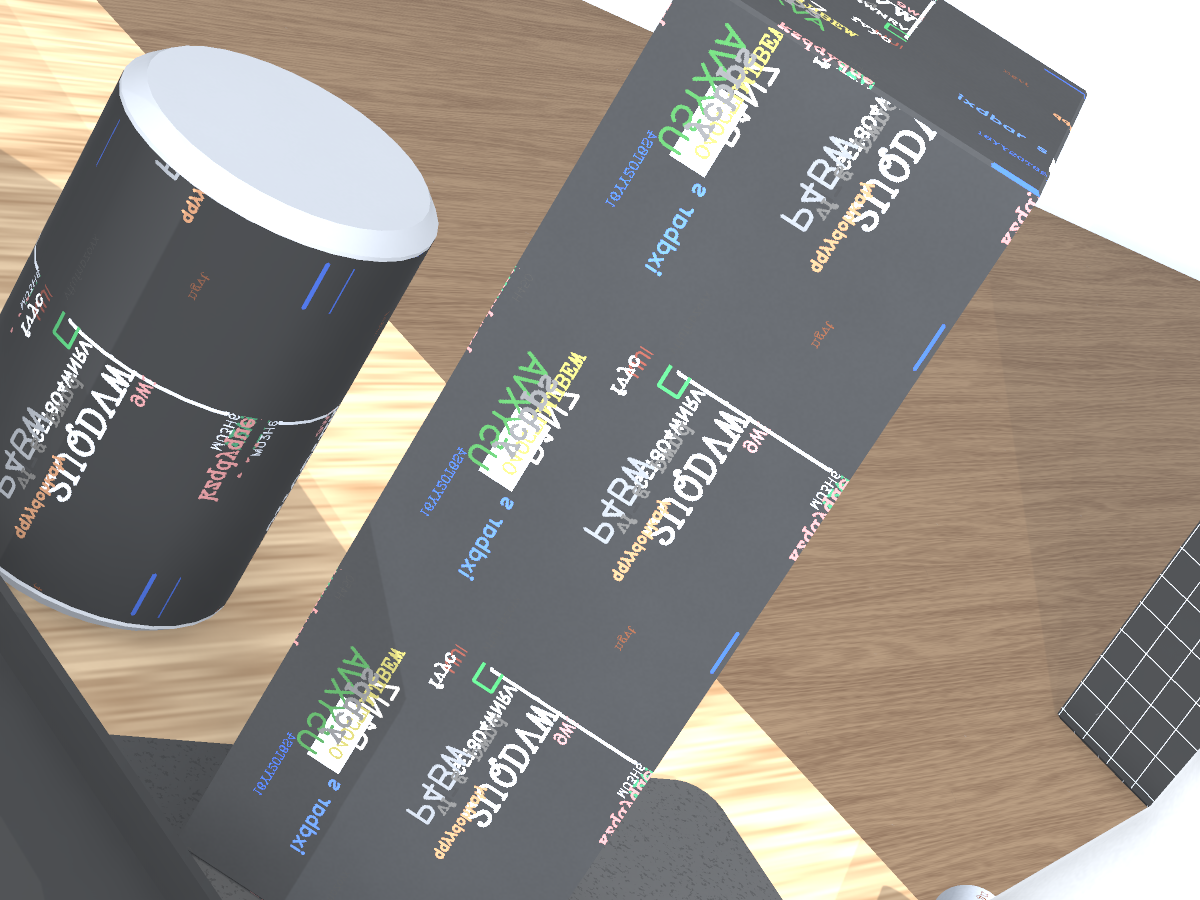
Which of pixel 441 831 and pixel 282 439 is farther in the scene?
pixel 282 439

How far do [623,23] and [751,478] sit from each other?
3638mm

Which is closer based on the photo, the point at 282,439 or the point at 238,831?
the point at 238,831

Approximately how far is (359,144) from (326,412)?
5.8cm

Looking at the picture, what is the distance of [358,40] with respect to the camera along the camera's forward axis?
3.61 meters

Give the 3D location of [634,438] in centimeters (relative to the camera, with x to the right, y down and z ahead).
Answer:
(0.6, -0.2, 55.9)

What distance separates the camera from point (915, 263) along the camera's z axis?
53.4cm

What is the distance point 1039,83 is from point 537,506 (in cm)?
12.4

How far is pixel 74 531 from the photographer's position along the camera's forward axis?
2.133 feet

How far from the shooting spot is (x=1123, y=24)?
4.28 metres

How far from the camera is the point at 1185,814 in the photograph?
416 mm

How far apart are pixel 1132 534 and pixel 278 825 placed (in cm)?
305.3

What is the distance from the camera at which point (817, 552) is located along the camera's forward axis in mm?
3111

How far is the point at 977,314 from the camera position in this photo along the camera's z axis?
154.43 inches

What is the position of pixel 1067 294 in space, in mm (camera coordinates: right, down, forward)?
(634, -211, 4168)

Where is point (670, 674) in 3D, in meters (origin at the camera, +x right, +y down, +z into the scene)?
(0.013, 0.042, 0.573)

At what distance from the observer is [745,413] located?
21.72 inches

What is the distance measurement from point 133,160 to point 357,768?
0.13 m

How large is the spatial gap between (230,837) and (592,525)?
0.10m

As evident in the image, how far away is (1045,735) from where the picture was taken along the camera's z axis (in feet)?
9.96
